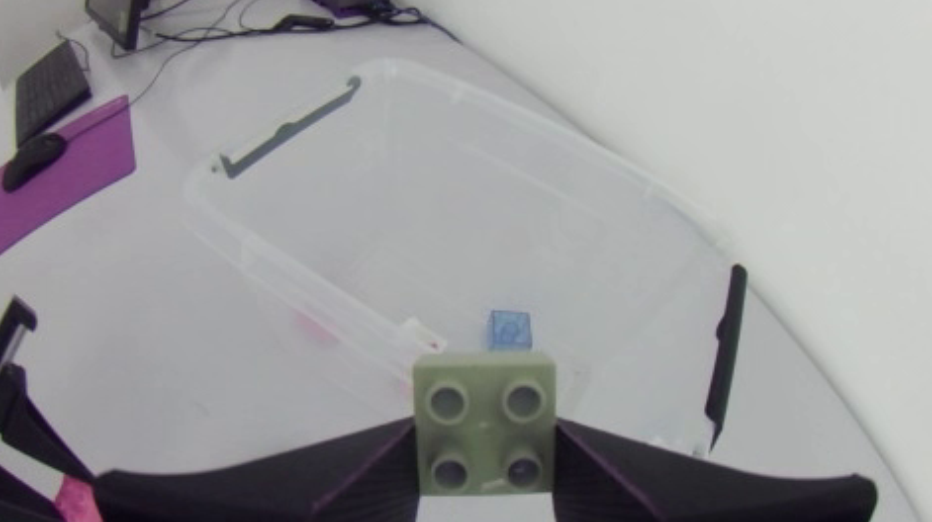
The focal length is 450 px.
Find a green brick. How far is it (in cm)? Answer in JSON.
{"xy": [489, 435], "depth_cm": 9.6}
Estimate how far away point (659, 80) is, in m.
0.476
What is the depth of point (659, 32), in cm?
43.9
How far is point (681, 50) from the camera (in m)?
0.431
